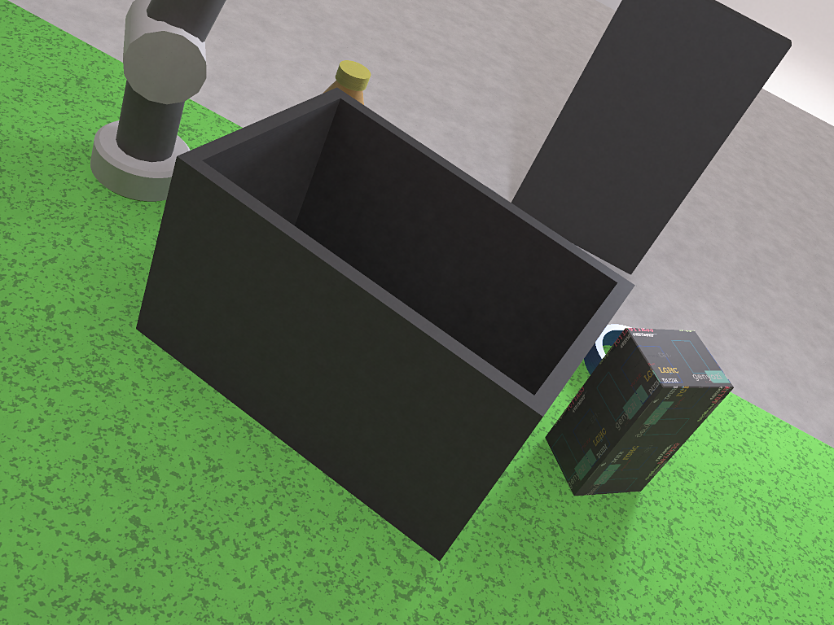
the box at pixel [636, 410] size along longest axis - 16.4 cm
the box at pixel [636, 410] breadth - 9.8 cm
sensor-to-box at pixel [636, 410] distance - 68.4 cm
